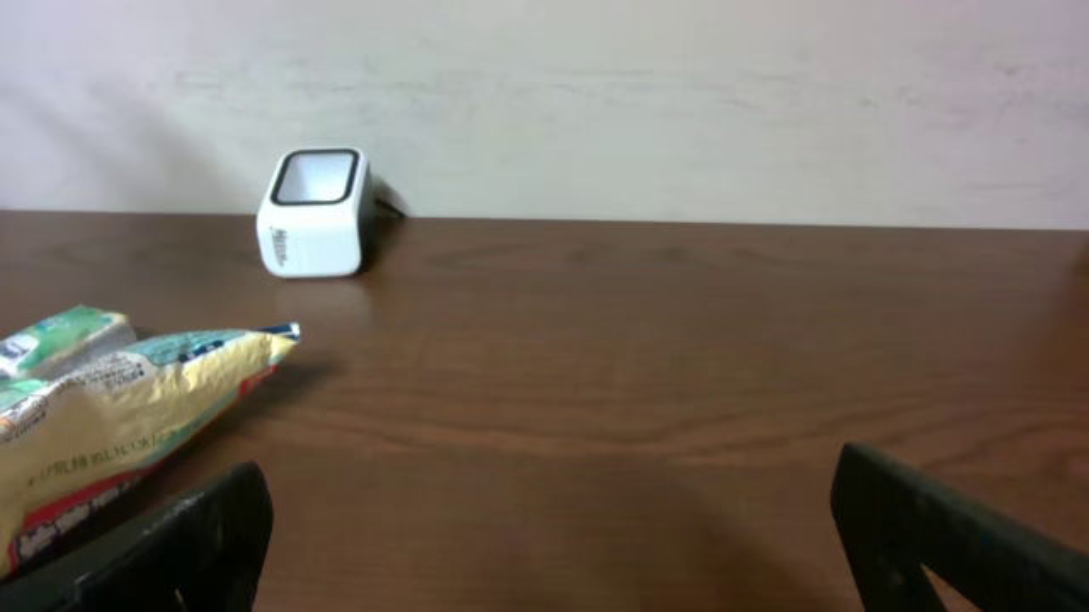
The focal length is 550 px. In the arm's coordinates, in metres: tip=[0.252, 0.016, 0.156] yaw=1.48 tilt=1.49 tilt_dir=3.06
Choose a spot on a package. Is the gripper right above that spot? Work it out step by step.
Package: at (92, 425)
Going straight down, the gripper lands: below the image
Error right in the image ≈ -0.205 m
Error up in the image ≈ 0.121 m
Image right, in the arm's axes = (cos(yaw), sin(yaw)) = (cos(1.48), sin(1.48)) = (0.091, 0.996)
Image up, in the arm's axes = (-sin(yaw), cos(yaw)) = (-0.996, 0.091)
Move = error right × image right + error up × image up = -0.205 × (0.091, 0.996) + 0.121 × (-0.996, 0.091) = (-0.139, -0.193) m
Goal = tip + move = (0.252, 0.016) + (-0.139, -0.193) = (0.113, -0.177) m
Distance to move = √((-0.139)² + (-0.193)²) = 0.238 m
Lined up (within 0.02 m)? 0.238 ≥ 0.02, so no
